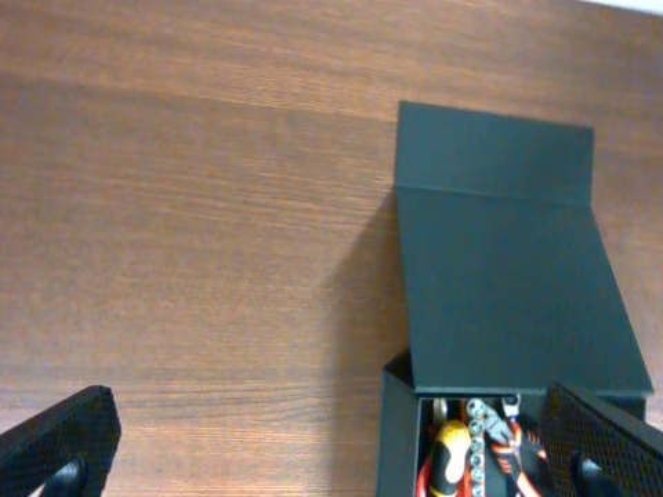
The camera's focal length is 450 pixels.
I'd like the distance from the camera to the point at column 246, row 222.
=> 39.0 centimetres
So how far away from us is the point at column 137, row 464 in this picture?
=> 36.9 centimetres
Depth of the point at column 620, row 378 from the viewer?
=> 35.9 centimetres
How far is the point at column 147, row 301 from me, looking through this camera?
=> 37.5 centimetres
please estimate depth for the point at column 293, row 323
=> 39.4 centimetres
